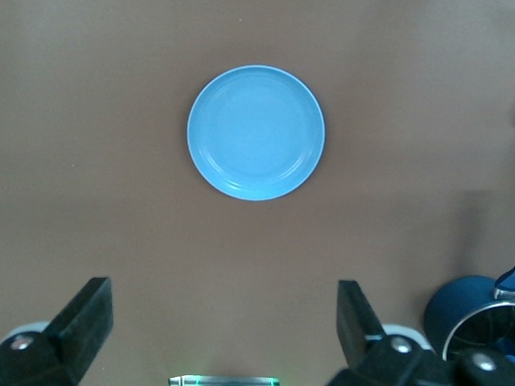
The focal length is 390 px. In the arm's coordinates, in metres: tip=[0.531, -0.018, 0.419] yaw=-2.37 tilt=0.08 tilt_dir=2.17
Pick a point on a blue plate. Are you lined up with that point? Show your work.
Blue plate: at (256, 120)
Going straight down, the gripper lands at: (247, 134)
Offset right in the picture ~ 0.014 m
Offset up in the picture ~ 0.020 m
Picture right, in the arm's axes = (cos(yaw), sin(yaw)) = (cos(-2.37), sin(-2.37)) = (-0.717, -0.697)
Picture up, in the arm's axes = (-sin(yaw), cos(yaw)) = (0.697, -0.717)
Move = offset right * picture right + offset up * picture up = 0.014 * (-0.717, -0.697) + 0.020 * (0.697, -0.717) = (0.004, -0.024) m
New position = tip + move = (0.531, -0.018) + (0.004, -0.024) = (0.535, -0.042) m
Distance to move = sqrt(0.004**2 + (-0.024)**2) = 0.024 m
Lined up (within 0.02 m)? 0.024 >= 0.02, so no
